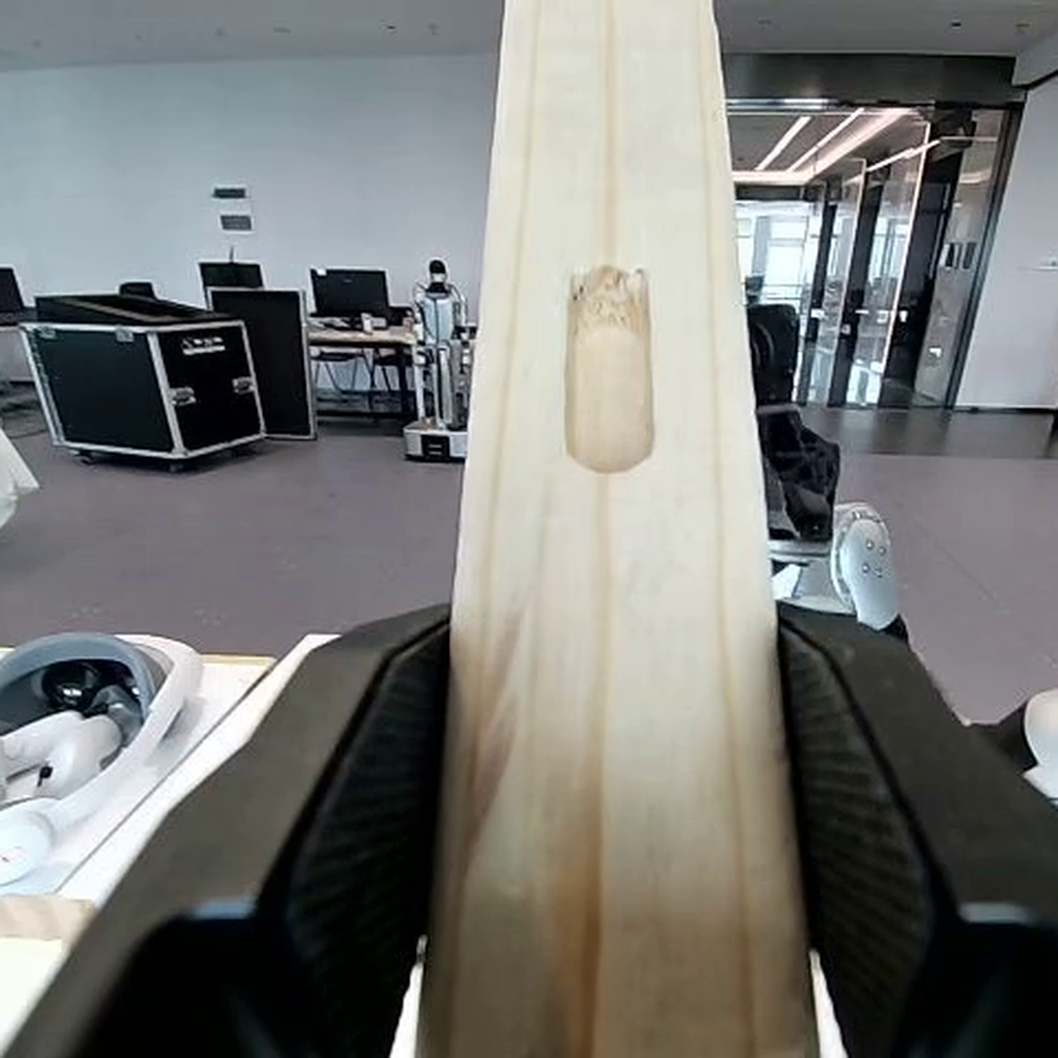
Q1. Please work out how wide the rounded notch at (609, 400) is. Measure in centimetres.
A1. I'd put it at 1.2 centimetres.

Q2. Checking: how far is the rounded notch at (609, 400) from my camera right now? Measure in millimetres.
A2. Around 88 millimetres.

